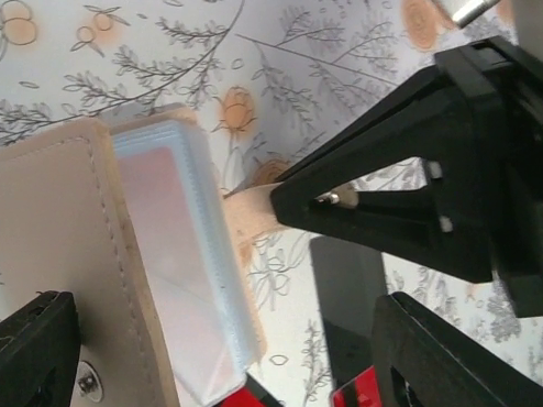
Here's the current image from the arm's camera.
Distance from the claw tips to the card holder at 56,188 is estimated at 5 centimetres.
